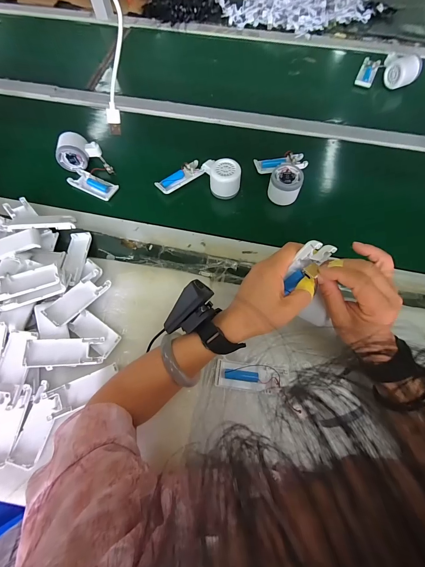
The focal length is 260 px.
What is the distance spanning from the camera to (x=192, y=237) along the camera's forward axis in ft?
1.623

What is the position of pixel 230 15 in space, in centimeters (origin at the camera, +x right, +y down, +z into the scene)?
(5.1, -76.6, 75.6)

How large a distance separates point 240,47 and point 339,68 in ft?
0.881

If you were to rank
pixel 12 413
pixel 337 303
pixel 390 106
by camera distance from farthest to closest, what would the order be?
pixel 390 106 > pixel 12 413 > pixel 337 303

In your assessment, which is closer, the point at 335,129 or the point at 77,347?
the point at 77,347

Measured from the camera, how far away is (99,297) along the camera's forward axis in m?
0.435

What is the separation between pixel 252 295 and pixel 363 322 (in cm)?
11.9

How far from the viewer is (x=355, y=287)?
27.1 centimetres

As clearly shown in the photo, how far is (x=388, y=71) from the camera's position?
625 millimetres

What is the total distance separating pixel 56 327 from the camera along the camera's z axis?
0.396 metres

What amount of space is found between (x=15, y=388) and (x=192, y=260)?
321 mm

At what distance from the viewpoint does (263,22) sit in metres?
0.736

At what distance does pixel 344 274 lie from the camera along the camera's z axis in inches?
10.92

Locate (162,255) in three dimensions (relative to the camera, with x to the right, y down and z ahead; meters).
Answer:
(-0.091, -0.050, 0.480)

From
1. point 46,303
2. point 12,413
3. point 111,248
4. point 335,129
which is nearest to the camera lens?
point 12,413

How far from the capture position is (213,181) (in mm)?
508

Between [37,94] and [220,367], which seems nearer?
[220,367]

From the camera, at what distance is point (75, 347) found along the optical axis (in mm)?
393

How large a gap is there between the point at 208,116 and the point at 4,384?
64.3 cm

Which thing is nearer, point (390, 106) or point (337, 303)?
point (337, 303)

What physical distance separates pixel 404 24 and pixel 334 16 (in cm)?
20.4

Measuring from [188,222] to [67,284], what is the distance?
0.879 feet

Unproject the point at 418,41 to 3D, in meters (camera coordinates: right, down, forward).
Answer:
(0.550, -0.644, 0.704)
